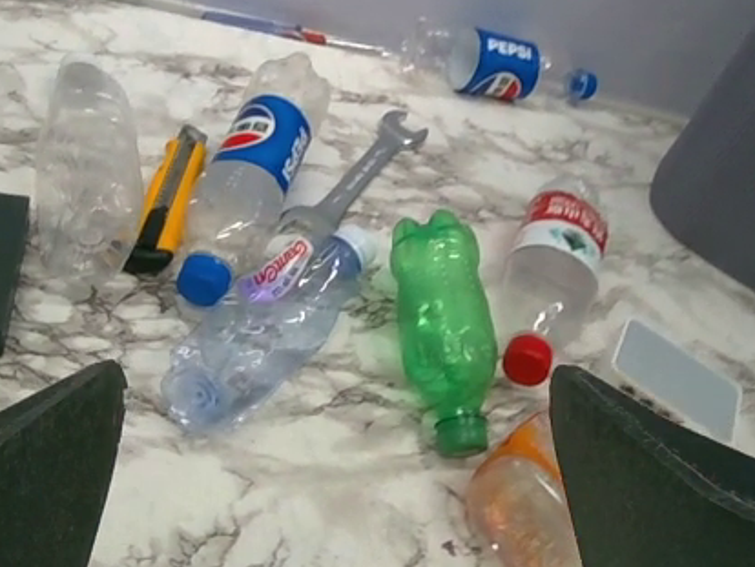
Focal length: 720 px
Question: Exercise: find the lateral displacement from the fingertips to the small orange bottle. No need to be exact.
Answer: right 0.09 m

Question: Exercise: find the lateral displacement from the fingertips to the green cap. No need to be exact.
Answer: right 0.06 m

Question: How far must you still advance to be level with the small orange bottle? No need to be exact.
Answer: roughly 0.08 m

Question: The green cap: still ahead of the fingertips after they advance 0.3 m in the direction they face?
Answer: no

